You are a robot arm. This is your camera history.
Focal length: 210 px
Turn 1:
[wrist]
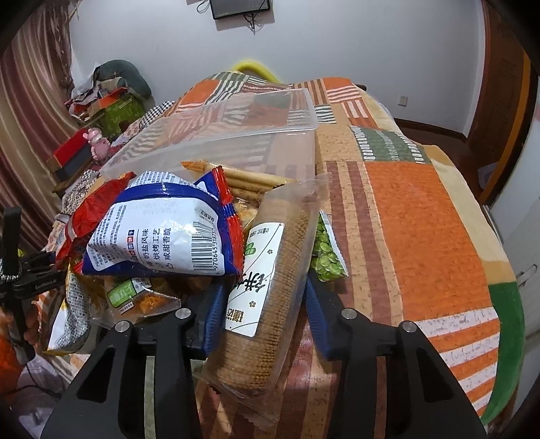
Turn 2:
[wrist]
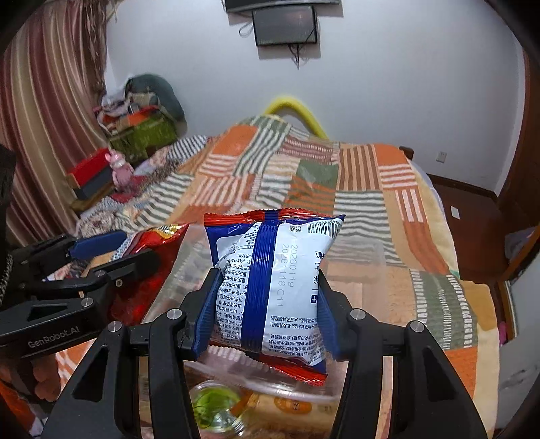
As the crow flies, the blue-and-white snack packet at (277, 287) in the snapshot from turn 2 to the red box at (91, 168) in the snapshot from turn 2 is 46.5 inches.
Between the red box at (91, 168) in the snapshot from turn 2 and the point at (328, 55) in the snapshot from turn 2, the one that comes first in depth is the red box at (91, 168) in the snapshot from turn 2.
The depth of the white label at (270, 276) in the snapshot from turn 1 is 3.7 inches.
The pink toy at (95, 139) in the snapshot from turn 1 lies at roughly 30.7 inches from the camera.
